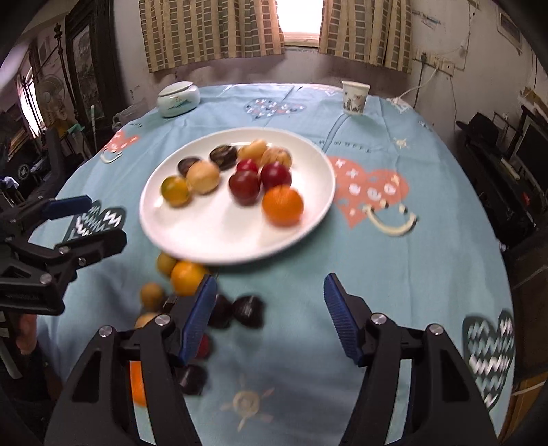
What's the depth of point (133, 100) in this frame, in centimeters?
That's 119.5cm.

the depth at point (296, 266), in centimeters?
Maybe 20.8cm.

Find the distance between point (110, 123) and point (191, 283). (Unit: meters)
The distance is about 1.751m.

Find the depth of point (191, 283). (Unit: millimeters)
Somewhere near 171mm.

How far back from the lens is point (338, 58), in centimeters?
Estimated at 80.3cm.

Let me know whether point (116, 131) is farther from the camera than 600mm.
Yes

